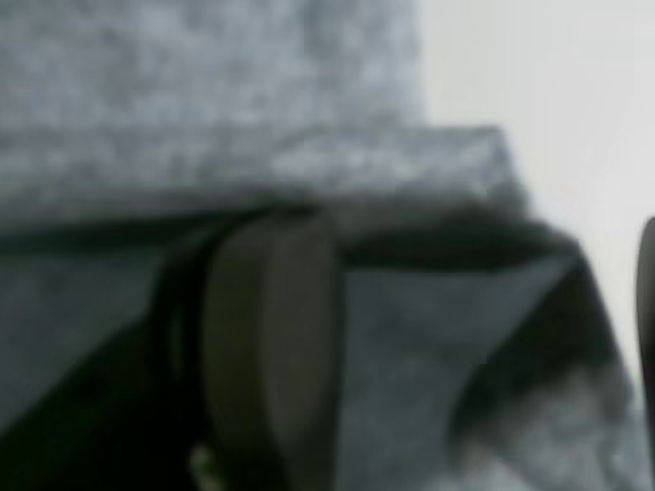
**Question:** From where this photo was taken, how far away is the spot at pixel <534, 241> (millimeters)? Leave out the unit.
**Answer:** 113

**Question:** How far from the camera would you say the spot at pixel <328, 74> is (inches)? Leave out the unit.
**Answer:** 4.8

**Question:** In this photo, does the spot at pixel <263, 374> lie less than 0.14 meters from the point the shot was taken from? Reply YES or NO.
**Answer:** YES.

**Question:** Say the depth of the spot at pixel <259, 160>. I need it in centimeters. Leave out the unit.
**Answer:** 11.8

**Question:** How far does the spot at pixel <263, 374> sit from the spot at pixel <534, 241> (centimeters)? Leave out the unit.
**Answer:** 5.0

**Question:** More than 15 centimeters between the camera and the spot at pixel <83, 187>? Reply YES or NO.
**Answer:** NO.

